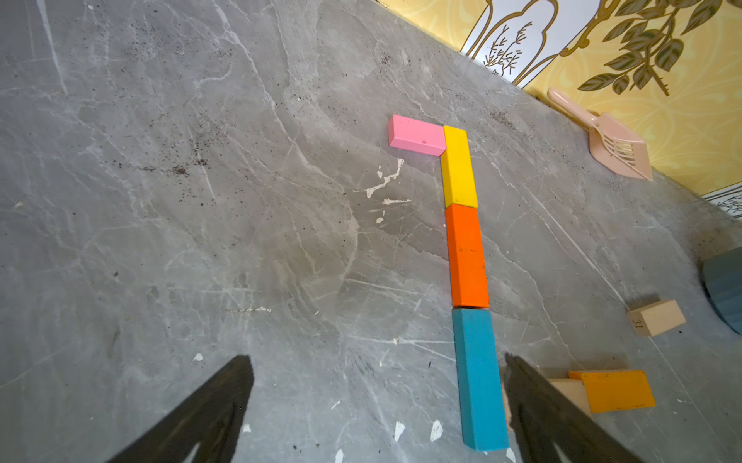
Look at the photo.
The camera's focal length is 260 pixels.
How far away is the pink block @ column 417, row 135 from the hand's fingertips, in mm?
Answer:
That's about 224 millimetres.
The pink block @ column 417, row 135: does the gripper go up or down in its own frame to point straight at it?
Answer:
It's up in the gripper's frame.
